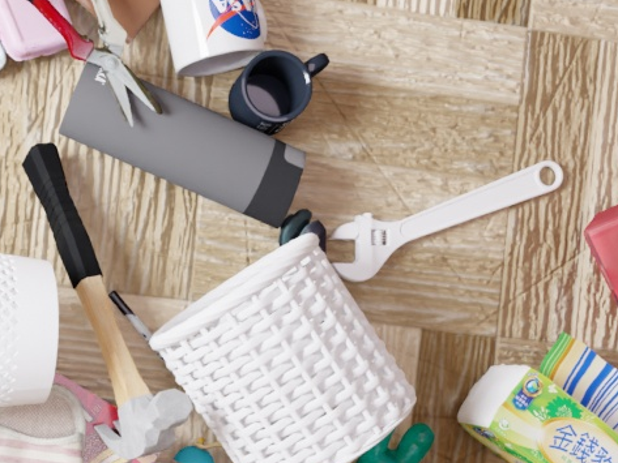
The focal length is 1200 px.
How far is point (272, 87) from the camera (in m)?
1.18
